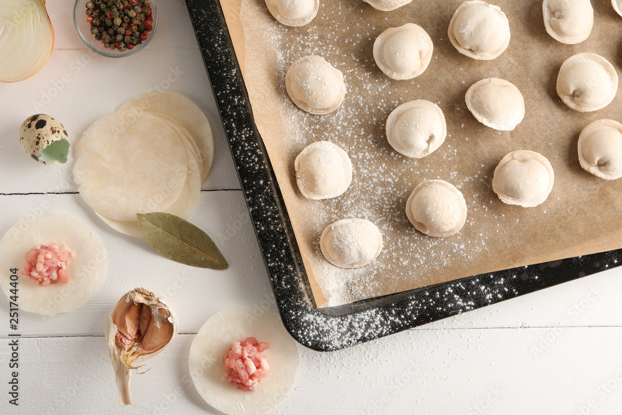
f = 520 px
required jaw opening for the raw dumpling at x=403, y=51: 32 millimeters
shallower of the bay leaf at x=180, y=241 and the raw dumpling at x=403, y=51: the raw dumpling
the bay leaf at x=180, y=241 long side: 62 millimeters
